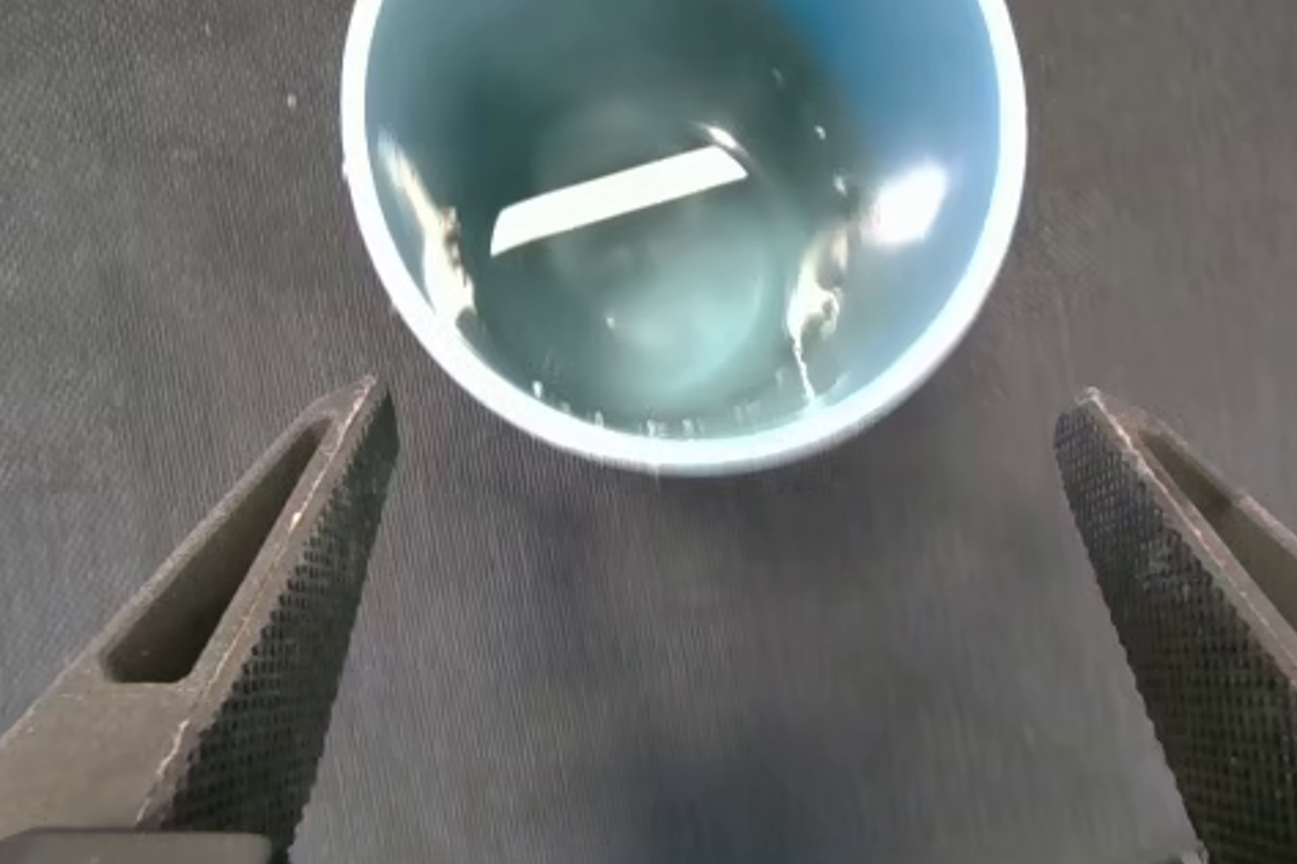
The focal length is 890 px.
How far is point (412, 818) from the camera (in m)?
0.190
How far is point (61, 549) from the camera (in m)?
0.184
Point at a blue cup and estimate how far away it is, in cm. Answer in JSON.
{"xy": [689, 157], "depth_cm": 18.4}
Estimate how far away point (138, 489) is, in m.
0.185
